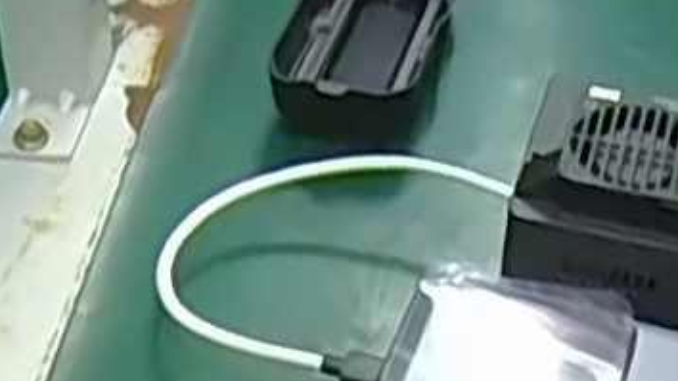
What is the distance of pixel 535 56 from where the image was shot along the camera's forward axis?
1.739 feet

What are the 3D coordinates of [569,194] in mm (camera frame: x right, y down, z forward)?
(66, 1, 392)

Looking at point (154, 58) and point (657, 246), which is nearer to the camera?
point (657, 246)

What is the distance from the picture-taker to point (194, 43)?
1.629 feet

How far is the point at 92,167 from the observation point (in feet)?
1.481

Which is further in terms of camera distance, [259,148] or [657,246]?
[259,148]

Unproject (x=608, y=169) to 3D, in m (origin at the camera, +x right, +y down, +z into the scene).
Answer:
(0.077, -0.006, 0.395)

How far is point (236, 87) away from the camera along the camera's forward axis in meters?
0.475

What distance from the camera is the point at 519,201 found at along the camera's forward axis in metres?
0.399

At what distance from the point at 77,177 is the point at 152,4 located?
0.325 ft

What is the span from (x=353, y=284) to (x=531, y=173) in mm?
68

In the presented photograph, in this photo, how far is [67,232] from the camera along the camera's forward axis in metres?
0.429

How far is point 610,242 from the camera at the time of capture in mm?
394

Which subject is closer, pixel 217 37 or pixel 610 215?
pixel 610 215

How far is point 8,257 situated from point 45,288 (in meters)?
0.020

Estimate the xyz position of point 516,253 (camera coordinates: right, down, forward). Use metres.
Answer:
(0.052, 0.019, 0.407)

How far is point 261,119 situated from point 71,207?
72mm

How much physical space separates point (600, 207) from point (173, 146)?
0.476 feet

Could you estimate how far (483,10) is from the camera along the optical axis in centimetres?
52.6

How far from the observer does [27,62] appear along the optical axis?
461 mm

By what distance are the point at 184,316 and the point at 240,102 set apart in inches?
4.23
